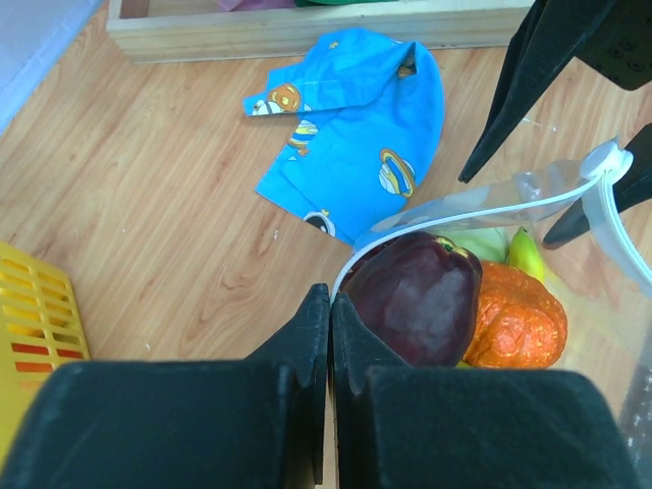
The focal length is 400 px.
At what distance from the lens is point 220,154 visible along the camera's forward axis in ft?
1.419

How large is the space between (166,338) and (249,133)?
0.230 m

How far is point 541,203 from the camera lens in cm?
15.5

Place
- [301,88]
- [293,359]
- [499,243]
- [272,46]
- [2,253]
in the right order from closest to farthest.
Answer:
[293,359] < [499,243] < [2,253] < [301,88] < [272,46]

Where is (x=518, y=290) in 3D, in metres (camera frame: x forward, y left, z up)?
(0.235, -0.110, -0.025)

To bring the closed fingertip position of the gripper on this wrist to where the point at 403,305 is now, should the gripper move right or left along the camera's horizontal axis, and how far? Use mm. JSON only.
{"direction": "right", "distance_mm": 34}

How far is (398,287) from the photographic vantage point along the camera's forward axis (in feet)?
0.603

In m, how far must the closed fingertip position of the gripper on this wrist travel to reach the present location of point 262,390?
0.116

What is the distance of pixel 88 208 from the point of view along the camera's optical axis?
1.398 ft

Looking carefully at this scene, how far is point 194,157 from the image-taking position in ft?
1.422

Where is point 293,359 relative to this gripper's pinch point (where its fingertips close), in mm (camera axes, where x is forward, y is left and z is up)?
(-67, 7, -4)

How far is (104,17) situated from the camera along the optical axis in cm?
49.1

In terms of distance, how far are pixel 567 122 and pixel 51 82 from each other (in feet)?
1.941

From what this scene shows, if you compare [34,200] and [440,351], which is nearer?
[440,351]

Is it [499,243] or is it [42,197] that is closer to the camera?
[499,243]

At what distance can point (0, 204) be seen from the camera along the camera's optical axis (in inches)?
17.07

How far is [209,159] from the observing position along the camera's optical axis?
0.431 metres

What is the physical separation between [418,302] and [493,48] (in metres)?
0.388

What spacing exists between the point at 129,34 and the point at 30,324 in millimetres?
313

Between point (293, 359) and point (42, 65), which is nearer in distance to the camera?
point (293, 359)

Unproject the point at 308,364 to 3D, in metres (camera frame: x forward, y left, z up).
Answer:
(0.079, 0.005, -0.023)

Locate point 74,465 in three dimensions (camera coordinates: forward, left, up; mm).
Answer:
(29, 19, -16)

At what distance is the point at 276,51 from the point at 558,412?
48.9 centimetres

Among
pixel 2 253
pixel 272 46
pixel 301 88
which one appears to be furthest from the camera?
pixel 272 46

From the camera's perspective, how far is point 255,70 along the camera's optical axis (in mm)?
456

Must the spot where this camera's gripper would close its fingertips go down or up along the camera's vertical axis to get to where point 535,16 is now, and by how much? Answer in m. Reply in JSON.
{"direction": "up", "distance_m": 0.119}

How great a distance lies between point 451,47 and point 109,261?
0.438 meters
